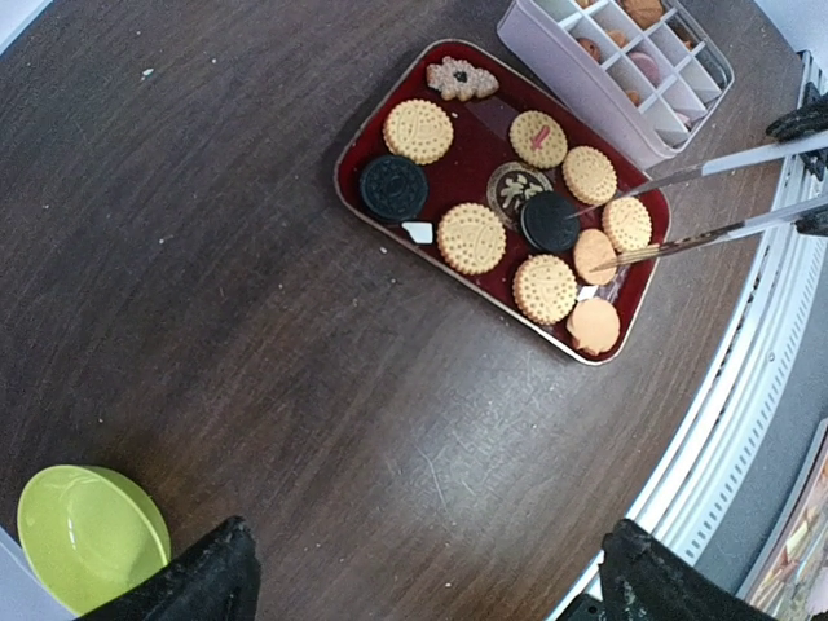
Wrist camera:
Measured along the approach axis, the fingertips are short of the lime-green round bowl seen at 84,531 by 2.8 inches.
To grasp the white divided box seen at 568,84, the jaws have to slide right.
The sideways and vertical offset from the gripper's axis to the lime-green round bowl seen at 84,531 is 9.4 inches to the left and 5.2 inches down.
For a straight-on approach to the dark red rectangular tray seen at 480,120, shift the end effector 1.5 inches to the right and 4.0 inches up.
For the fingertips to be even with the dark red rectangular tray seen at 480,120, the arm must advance 10.8 inches.
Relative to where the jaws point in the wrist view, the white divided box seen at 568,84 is 5.4 inches up.
